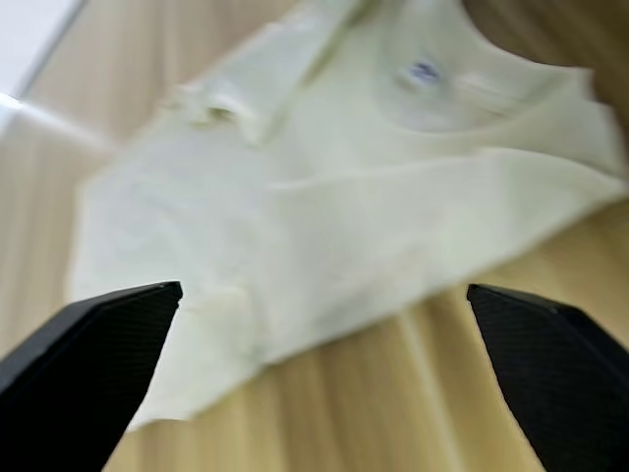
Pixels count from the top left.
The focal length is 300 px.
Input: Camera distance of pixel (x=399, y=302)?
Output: approximately 15.6 centimetres
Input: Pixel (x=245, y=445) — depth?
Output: approximately 18.8 centimetres
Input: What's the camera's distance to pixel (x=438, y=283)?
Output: approximately 15.1 centimetres
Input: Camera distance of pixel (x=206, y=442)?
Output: approximately 20.3 centimetres
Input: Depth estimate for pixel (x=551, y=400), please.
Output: approximately 6.2 centimetres
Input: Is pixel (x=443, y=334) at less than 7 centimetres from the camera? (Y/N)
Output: N
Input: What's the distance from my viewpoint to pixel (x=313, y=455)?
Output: approximately 16.6 centimetres
